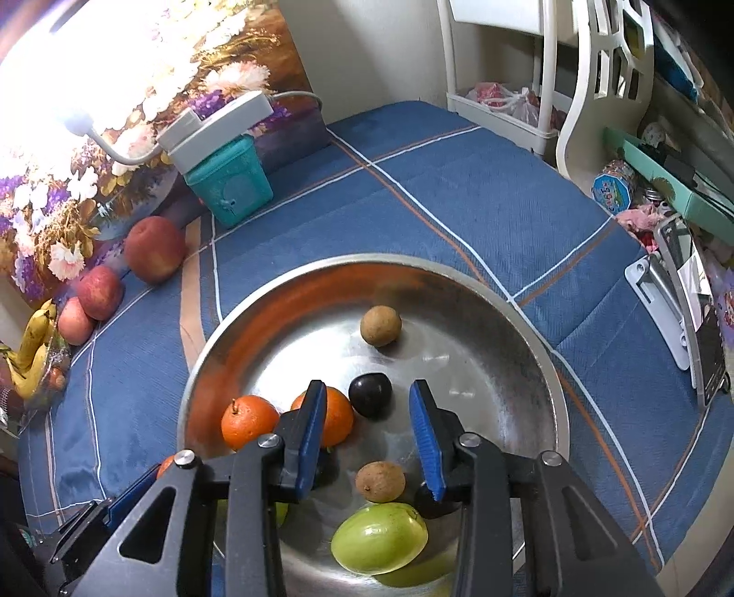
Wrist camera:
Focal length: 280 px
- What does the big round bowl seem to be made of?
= Shiny metal, probably stainless steel.
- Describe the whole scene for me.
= A black gripper with blue pads on its fingers is over a round bowl holding various fruits, on a blue quilted cloth with white and brown lines. More fruit, including bananas, sits at the left near a bright floral picture. On the right are a white chair back and an assortment of household clutter.
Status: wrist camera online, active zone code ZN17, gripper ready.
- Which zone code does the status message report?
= The status message reports zone code ZN17.
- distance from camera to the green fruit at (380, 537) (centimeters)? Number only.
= 10.2
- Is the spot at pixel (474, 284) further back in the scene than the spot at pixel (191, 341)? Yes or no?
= no
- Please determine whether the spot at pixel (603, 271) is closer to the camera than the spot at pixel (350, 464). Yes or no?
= no
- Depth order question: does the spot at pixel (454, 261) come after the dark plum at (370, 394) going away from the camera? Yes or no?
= yes
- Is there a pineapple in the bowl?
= No, I don't see a pineapple in the bowl.
